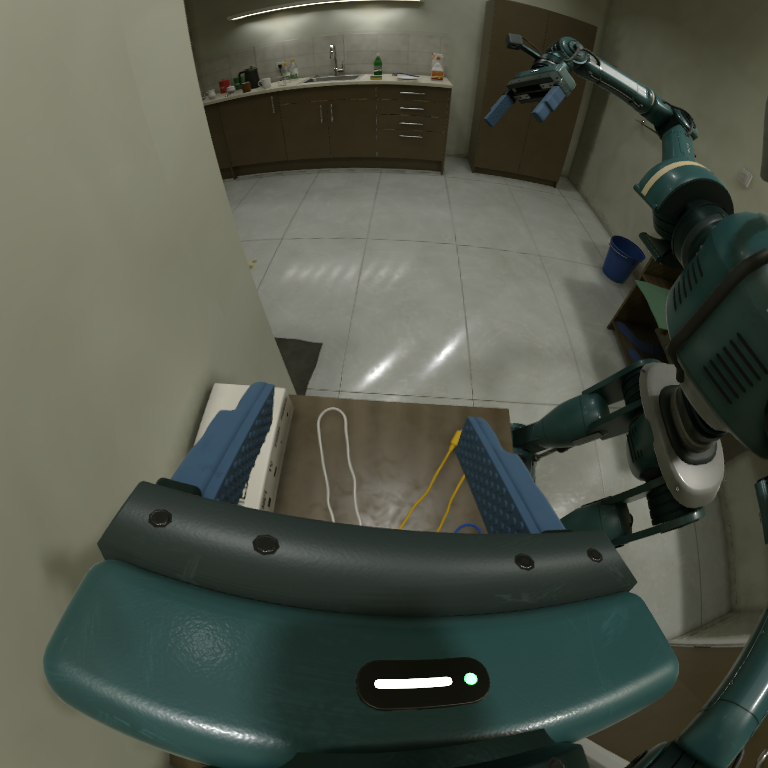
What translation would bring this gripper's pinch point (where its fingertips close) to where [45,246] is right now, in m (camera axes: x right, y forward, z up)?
(-0.290, 0.026, 0.137)

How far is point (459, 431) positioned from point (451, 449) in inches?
1.31

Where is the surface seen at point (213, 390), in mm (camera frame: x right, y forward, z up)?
(-278, 513, -11)

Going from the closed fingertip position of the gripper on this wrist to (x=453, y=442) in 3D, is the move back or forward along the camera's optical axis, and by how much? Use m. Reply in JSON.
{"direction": "forward", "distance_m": 0.376}

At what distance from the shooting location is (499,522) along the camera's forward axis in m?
0.105

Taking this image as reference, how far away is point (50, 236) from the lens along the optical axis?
0.181m

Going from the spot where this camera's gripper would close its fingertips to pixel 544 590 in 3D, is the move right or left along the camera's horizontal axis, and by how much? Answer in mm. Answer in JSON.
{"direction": "right", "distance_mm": 37}

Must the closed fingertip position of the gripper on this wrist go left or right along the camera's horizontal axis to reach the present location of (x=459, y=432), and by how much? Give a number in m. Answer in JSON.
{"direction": "right", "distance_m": 0.127}

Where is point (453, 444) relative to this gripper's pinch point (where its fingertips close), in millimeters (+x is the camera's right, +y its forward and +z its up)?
(115, 375, -79)

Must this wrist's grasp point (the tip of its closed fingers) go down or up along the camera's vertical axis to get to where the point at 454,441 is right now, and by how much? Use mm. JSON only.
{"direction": "down", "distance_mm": 74}

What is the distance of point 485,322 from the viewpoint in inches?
69.11

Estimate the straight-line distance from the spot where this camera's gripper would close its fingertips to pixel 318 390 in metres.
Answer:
1.404

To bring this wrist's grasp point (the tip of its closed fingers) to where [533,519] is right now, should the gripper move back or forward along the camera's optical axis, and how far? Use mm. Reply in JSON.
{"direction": "back", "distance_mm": 60}

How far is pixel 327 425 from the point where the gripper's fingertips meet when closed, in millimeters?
416

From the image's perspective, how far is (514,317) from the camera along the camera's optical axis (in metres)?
1.782

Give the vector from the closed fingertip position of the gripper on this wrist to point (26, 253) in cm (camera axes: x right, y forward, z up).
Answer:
(-29.2, 0.7, 12.5)

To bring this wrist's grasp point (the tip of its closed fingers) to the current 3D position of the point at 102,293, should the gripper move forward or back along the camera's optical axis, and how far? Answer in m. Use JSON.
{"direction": "forward", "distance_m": 0.115}

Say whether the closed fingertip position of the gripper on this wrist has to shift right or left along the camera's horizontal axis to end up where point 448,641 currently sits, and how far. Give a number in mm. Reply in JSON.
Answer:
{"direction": "right", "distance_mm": 16}
